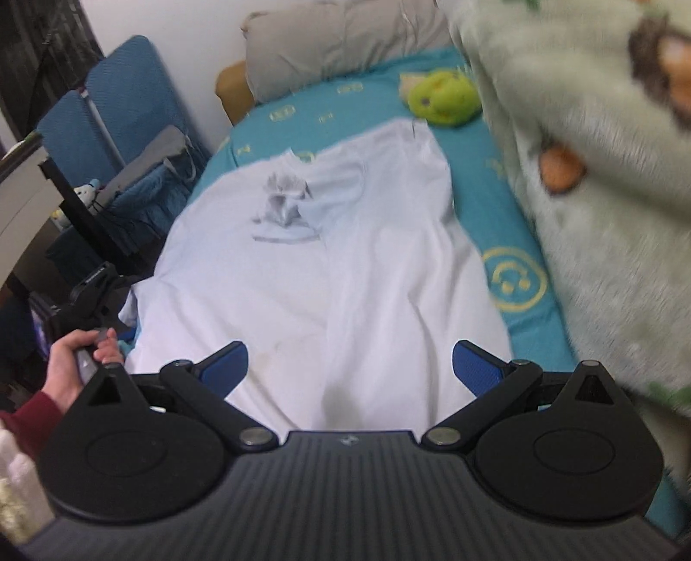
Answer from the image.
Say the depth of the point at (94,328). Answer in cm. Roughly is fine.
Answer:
34
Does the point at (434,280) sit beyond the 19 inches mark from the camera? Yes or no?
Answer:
No
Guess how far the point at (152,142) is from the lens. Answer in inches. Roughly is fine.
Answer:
42
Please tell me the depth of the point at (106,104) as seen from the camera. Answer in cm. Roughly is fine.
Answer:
92
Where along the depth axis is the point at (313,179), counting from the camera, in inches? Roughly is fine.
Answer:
16
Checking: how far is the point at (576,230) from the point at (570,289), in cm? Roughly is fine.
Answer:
5
